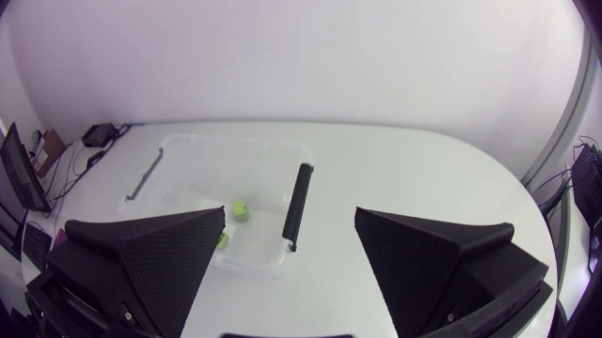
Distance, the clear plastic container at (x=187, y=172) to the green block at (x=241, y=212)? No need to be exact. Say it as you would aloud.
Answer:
fourteen centimetres
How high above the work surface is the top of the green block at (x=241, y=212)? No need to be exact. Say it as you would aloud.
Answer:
three centimetres
